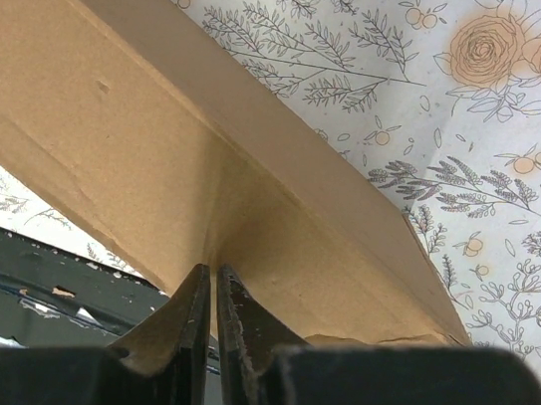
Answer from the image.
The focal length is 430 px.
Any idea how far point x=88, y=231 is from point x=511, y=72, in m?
My estimate is 0.269 metres.

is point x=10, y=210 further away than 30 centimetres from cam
Yes

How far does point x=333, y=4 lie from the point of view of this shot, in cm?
28.9 centimetres.

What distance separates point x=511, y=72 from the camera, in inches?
The camera is 11.3 inches from point x=511, y=72.

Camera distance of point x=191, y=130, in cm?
It's 13.6 centimetres away.

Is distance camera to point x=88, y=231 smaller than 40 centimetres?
Yes

